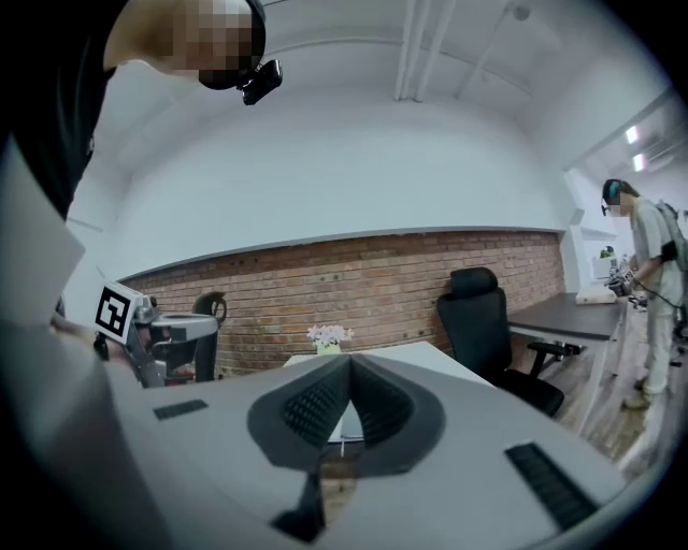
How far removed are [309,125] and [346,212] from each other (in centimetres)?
87.8

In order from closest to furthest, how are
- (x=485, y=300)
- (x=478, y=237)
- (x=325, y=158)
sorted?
1. (x=485, y=300)
2. (x=325, y=158)
3. (x=478, y=237)

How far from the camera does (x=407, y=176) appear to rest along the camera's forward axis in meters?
0.942

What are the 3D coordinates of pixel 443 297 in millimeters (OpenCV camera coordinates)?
(583, 143, 916)

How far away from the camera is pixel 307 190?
922 mm

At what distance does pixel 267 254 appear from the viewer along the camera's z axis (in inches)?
40.12

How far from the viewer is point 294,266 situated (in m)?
1.008

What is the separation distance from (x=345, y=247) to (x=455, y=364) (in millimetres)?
861

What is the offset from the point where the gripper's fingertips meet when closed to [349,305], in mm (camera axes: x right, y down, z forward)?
(11, 142, 872)

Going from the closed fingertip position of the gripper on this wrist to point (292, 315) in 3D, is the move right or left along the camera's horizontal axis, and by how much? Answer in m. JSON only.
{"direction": "left", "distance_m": 0.347}

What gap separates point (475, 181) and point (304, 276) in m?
1.450

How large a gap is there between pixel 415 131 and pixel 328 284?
138.3 centimetres

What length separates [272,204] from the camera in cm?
91.1

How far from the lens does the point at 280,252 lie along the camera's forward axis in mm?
1020

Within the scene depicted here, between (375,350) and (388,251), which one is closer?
(375,350)

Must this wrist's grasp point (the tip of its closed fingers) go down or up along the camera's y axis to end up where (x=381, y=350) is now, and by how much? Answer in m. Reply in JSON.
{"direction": "down", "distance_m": 0.389}

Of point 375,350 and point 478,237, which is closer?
point 375,350

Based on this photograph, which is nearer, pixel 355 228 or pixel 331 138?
pixel 355 228

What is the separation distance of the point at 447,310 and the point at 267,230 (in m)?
1.187

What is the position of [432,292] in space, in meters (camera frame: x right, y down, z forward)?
(0.548, 0.124, 0.992)

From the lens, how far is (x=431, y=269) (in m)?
1.012

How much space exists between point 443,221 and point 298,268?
966 mm

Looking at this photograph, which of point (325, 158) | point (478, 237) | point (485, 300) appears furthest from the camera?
point (478, 237)

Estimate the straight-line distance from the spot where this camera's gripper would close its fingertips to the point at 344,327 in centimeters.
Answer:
89.7

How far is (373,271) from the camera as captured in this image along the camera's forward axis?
1.007m

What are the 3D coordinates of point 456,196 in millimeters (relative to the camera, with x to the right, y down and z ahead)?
(735, -537, 931)

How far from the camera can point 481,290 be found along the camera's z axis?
2.838 feet
